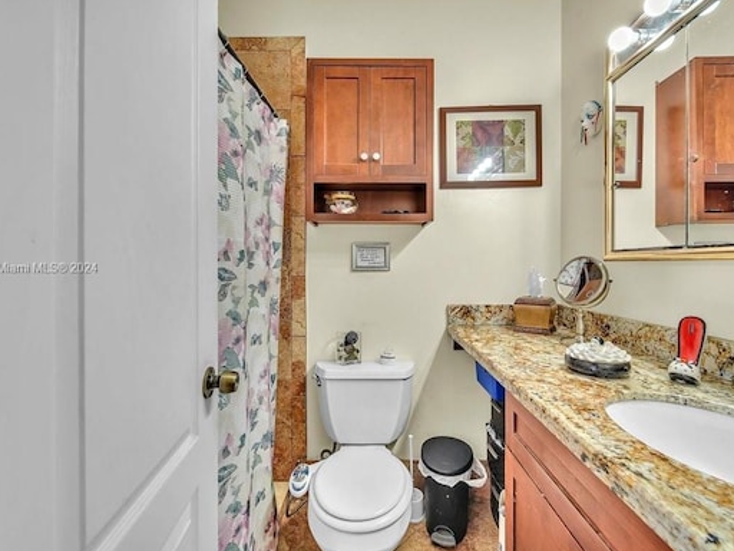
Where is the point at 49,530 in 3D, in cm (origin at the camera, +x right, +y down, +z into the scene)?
(-30, 24, 32)

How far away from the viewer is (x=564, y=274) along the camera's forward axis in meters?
1.31

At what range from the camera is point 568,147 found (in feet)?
5.30

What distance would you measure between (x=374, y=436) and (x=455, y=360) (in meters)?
0.55

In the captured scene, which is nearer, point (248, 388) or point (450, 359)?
point (248, 388)

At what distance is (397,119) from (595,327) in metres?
1.27

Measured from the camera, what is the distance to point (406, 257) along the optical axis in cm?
171

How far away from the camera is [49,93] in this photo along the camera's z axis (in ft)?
1.06

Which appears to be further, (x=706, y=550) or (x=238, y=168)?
(x=238, y=168)

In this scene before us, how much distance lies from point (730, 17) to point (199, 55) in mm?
1338

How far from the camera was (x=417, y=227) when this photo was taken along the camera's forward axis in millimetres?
1700

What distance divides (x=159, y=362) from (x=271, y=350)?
800mm

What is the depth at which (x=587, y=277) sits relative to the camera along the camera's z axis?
124 centimetres

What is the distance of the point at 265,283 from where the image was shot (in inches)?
49.0

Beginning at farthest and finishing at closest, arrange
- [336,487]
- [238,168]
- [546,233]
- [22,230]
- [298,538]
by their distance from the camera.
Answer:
[546,233] > [298,538] > [336,487] > [238,168] > [22,230]

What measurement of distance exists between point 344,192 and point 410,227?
0.38 metres

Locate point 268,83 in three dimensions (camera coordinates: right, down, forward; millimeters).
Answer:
(-495, -976, 1684)

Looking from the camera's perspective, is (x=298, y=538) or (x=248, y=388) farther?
(x=298, y=538)

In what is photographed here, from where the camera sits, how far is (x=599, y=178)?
55.4 inches

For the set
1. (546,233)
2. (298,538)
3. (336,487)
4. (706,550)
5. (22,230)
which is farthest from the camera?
(546,233)

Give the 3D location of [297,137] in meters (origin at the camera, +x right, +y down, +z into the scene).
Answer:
(-0.35, -0.71, 1.71)

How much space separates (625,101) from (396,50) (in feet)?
3.48

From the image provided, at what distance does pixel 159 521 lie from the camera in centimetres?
51
